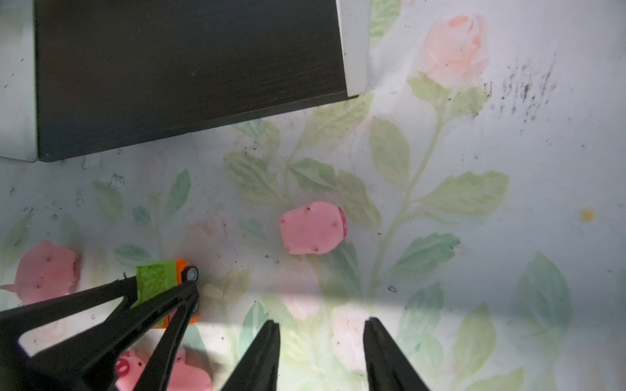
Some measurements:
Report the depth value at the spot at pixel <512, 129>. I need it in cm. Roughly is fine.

Roughly 14cm

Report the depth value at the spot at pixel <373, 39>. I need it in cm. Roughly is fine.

Roughly 16cm

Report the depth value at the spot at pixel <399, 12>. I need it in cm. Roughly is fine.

Roughly 16cm

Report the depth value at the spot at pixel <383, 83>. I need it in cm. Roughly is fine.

Roughly 16cm

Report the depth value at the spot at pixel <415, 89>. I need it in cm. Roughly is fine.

Roughly 15cm

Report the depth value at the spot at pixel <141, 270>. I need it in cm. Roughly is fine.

Roughly 15cm

